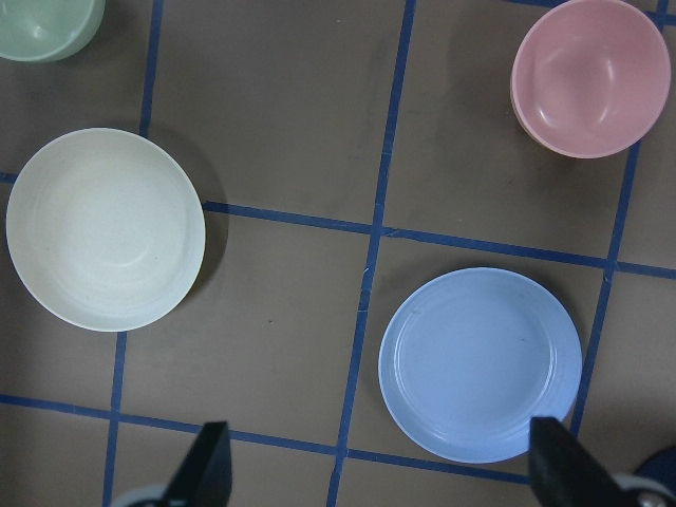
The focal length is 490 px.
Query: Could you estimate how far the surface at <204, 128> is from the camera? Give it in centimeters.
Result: Roughly 49.6 centimeters.
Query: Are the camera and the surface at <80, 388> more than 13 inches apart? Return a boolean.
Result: True
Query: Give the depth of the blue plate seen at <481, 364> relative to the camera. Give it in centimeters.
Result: Roughly 51.1 centimeters.
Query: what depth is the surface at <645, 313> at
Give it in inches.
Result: Roughly 19.7 inches.
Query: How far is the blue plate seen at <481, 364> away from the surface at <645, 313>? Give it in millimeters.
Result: Roughly 176 millimeters.
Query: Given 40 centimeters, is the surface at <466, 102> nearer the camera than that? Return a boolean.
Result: False
